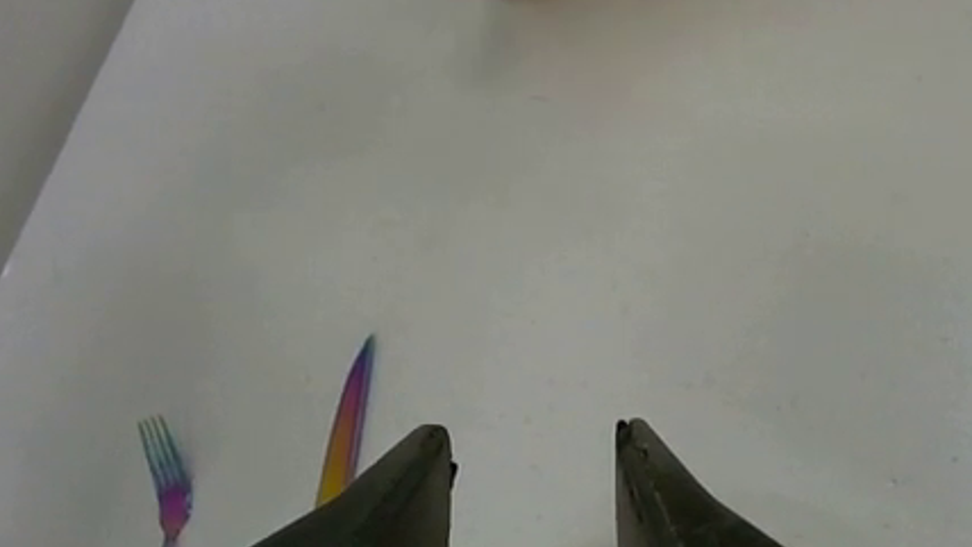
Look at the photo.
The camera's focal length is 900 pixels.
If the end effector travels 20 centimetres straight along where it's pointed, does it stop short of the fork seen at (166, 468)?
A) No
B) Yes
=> A
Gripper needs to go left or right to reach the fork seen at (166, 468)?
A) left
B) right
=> A
